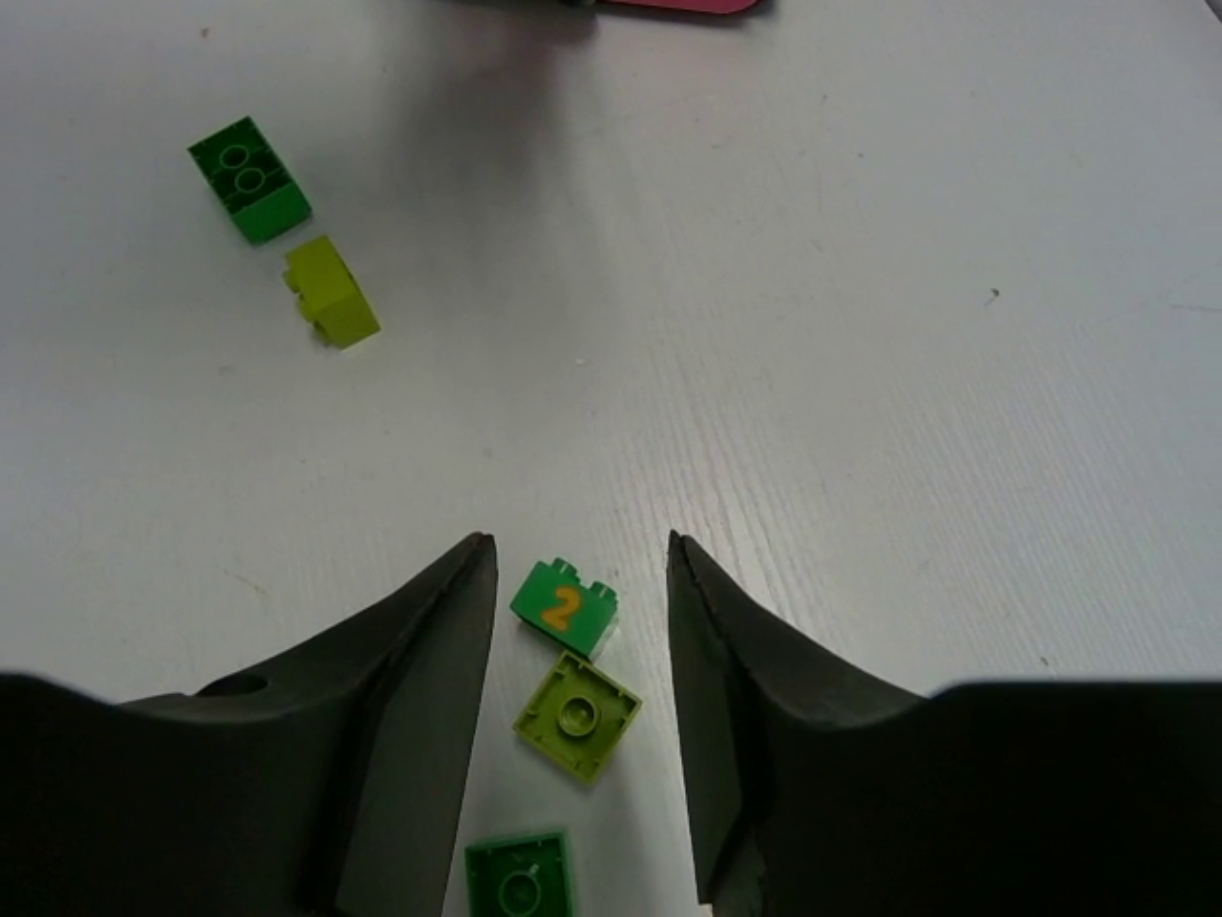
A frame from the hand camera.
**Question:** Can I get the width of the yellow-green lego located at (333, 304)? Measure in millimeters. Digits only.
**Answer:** 25

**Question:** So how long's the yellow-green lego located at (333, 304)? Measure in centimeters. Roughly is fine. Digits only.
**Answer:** 4

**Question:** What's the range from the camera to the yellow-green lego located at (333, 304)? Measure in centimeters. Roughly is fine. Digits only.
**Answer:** 29

